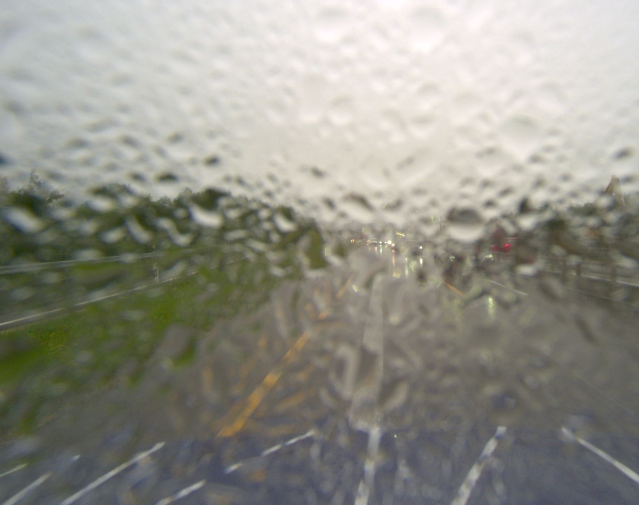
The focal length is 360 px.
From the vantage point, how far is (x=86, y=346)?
6766 mm

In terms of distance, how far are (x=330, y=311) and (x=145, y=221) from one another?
34866 mm

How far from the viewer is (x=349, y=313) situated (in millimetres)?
8353

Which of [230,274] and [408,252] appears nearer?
[230,274]

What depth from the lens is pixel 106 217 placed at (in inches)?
1306

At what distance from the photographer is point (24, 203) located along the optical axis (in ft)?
81.9

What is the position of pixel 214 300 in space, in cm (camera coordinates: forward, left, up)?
(1139, 292, -139)

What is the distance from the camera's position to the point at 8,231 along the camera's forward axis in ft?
70.0

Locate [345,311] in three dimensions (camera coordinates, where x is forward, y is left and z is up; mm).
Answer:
(8617, -688, -1397)

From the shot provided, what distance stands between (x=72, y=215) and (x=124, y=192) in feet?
32.6

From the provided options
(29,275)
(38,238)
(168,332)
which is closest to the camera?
(168,332)

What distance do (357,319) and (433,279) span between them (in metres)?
7.09

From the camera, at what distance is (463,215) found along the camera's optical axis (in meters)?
55.3

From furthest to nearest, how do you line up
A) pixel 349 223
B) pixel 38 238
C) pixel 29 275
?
pixel 349 223 → pixel 38 238 → pixel 29 275

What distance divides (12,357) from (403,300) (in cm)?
757

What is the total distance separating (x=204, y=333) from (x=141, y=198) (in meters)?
38.0

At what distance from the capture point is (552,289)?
32.6 ft

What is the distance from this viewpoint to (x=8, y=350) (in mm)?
6959

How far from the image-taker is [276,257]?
32796 millimetres

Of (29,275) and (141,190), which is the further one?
(141,190)

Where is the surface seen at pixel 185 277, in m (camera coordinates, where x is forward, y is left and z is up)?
(18.54, 6.06, -1.16)

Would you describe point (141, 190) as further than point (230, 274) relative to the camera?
Yes

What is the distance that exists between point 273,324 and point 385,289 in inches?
207
